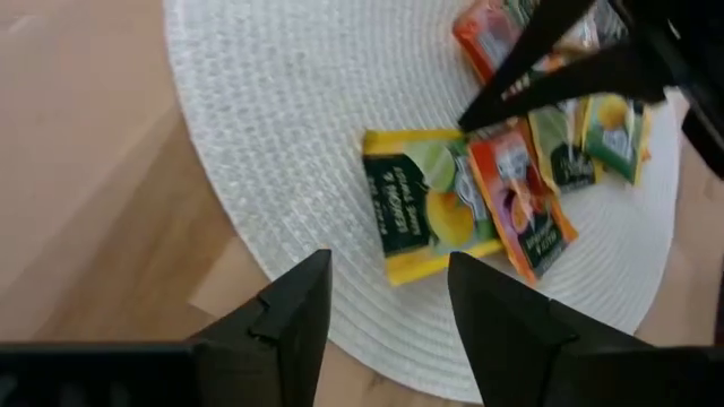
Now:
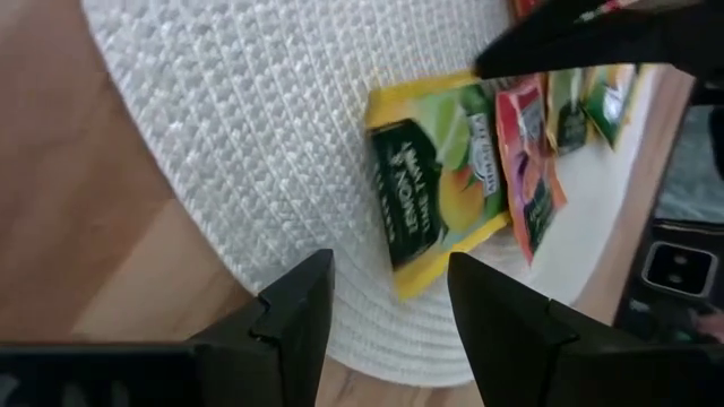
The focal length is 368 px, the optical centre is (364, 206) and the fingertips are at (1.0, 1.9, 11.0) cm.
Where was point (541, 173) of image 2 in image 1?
[534, 207]
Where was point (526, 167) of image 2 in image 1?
[513, 201]
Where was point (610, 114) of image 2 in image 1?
[618, 152]
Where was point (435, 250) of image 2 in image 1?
[427, 253]
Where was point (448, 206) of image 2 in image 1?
[437, 220]
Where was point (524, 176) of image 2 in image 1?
[512, 209]
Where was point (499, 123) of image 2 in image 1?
[474, 163]
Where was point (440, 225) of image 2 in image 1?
[430, 233]
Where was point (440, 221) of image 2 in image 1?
[430, 229]
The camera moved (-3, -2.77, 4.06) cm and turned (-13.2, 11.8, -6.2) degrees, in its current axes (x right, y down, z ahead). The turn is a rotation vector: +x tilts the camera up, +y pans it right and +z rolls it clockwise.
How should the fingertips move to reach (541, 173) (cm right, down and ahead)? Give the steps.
Same point in image 1: (534, 207)
Lens distortion: small
With the camera's turn undone = (534, 207) rotated by (13.2, -11.8, 6.2) degrees = (455, 137)
Disparity in x = 455 - 541 = -86 px
Pixels from centre = 455 - 364 = 91 px
Depth = (focal length * move right - pixels from centre * move ahead) / disparity = (368 * (-3) - 91 * 4.06) / (-86) = (-1104 - 369.46) / (-86) = -1473.46 / (-86) = 17.1 cm
Right of the camera = (x - centre x) * depth / focal length = (541 - 364) * 17.1 / 368 = 8.2 cm
Down from the camera = (y - centre y) * depth / focal length = (173 - 206) * 17.1 / 368 = -1.5 cm
Offset = (right, down, depth) - fingertips = (8.2, -1.5, 17.1) - (1.0, 1.9, 11.0) = (7.2, -3.4, 6.1) cm
Is that point where the fingertips would close? no
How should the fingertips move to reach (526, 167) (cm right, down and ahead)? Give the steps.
Same point in image 1: (513, 201)
Lens distortion: small
With the camera's turn undone = (513, 201) rotated by (13.2, -11.8, 6.2) degrees = (437, 129)
Disparity in x = 437 - 526 = -89 px
Pixels from centre = 437 - 364 = 73 px
Depth = (focal length * move right - pixels from centre * move ahead) / disparity = (368 * (-3) - 73 * 4.06) / (-89) = (-1104 - 296.38) / (-89) = -1400.38 / (-89) = 15.7 cm
Right of the camera = (x - centre x) * depth / focal length = (526 - 364) * 15.7 / 368 = 6.9 cm
Down from the camera = (y - centre y) * depth / focal length = (167 - 206) * 15.7 / 368 = -1.7 cm
Offset = (right, down, depth) - fingertips = (6.9, -1.7, 15.7) - (1.0, 1.9, 11.0) = (5.9, -3.6, 4.7) cm
Is that point where the fingertips would close? no
